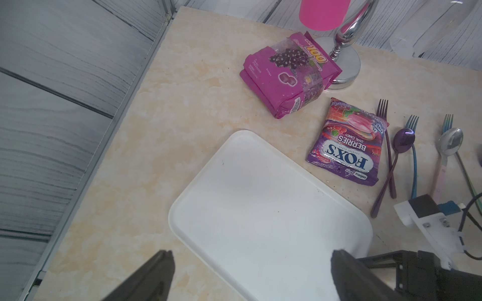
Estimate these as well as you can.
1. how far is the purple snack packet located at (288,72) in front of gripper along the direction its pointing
roughly 290 mm
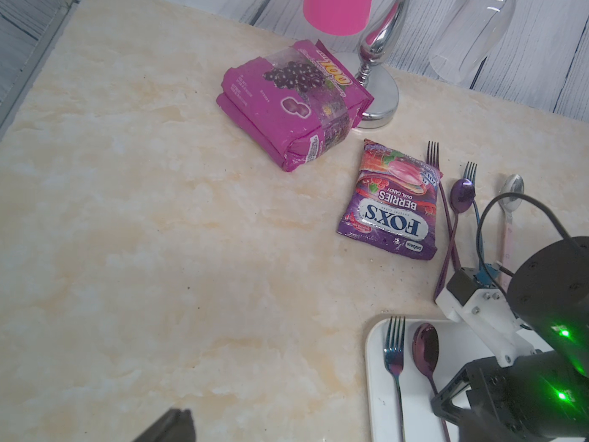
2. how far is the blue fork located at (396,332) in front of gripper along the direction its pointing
roughly 181 mm
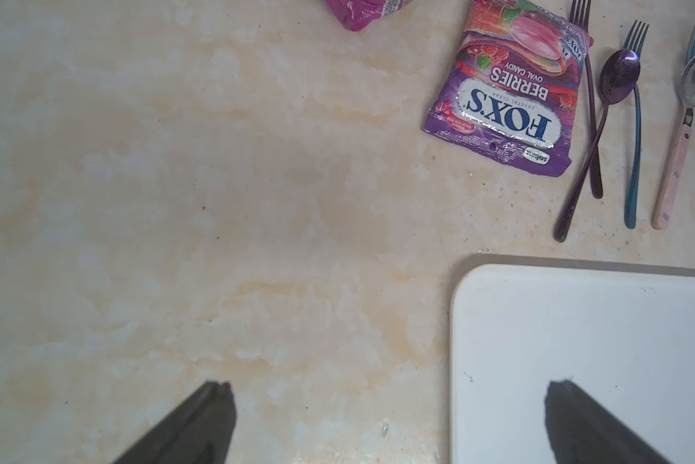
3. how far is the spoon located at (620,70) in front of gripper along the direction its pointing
roughly 280 mm
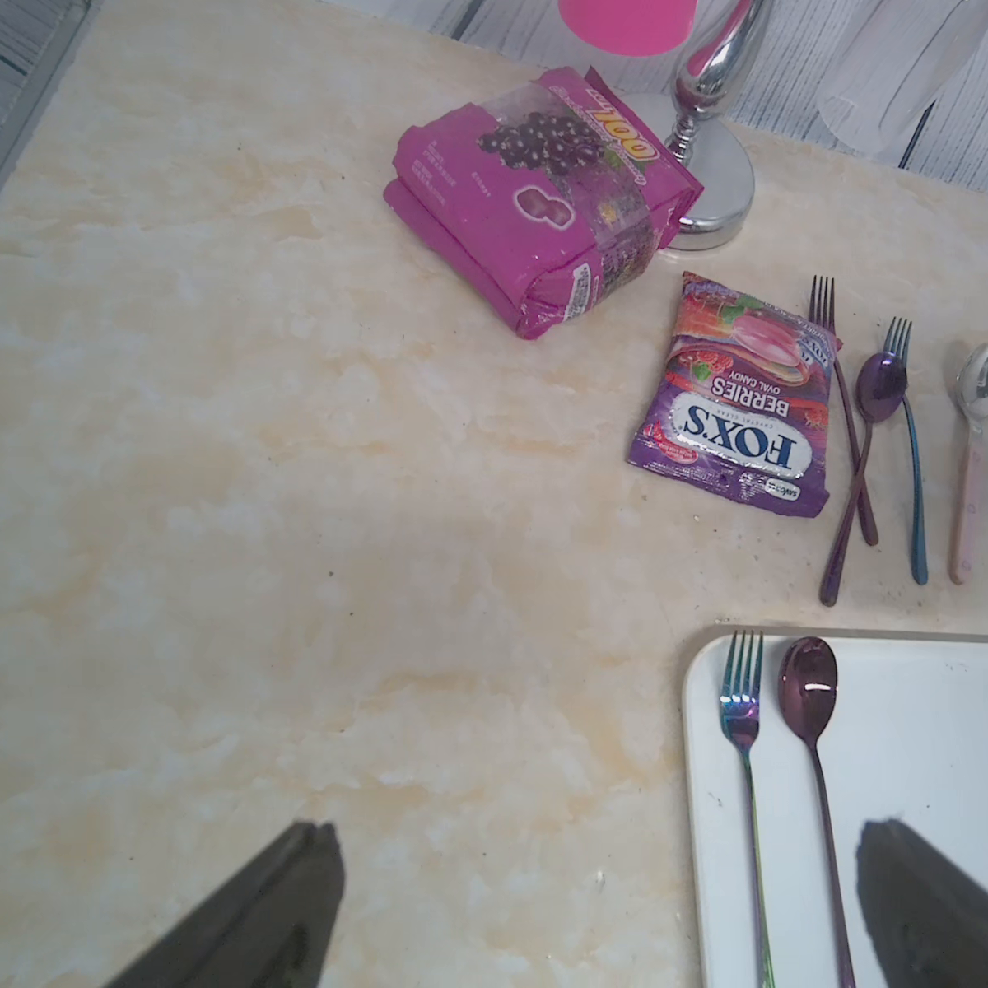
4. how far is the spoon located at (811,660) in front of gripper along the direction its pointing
roughly 178 mm
